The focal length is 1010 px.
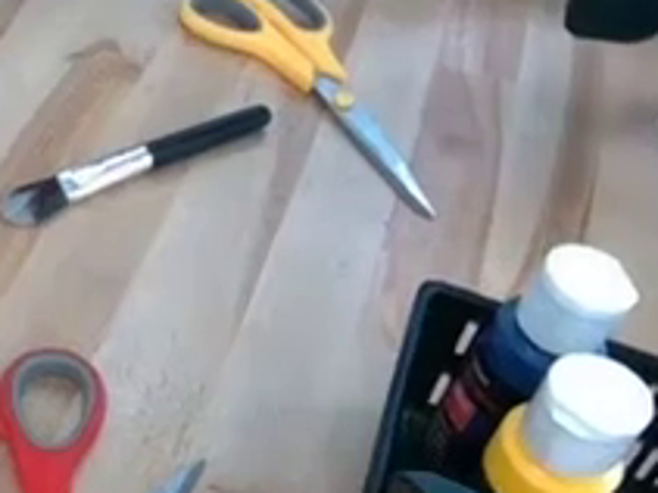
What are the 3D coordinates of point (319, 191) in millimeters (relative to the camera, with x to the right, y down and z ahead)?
(-6, -24, 475)

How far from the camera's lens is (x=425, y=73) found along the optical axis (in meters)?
0.568

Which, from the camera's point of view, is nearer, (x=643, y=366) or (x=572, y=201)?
(x=643, y=366)

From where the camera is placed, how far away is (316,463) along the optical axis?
14.31 inches

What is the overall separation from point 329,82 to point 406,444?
0.714 feet

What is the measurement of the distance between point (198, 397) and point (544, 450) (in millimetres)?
135

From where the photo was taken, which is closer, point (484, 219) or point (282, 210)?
point (282, 210)

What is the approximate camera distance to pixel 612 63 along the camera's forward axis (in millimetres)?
621

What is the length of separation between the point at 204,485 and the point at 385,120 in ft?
0.797

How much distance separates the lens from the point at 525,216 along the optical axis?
501mm

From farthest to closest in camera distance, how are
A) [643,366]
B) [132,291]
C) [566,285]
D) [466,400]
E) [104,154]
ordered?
[104,154], [132,291], [643,366], [466,400], [566,285]

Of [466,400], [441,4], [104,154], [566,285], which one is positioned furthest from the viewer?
[441,4]

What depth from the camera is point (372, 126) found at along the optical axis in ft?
1.674

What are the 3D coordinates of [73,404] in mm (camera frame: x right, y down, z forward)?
(-90, 55, 351)

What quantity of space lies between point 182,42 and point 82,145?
0.346 feet

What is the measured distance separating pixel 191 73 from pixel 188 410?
0.694ft

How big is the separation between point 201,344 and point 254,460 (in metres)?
0.054

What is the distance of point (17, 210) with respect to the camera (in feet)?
1.342

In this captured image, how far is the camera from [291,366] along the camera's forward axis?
0.394 metres

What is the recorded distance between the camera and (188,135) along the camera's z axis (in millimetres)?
465

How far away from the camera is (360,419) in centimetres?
38.4

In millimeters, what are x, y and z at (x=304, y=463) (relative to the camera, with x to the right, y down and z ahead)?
(-9, 76, 362)

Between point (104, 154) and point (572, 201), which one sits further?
point (572, 201)
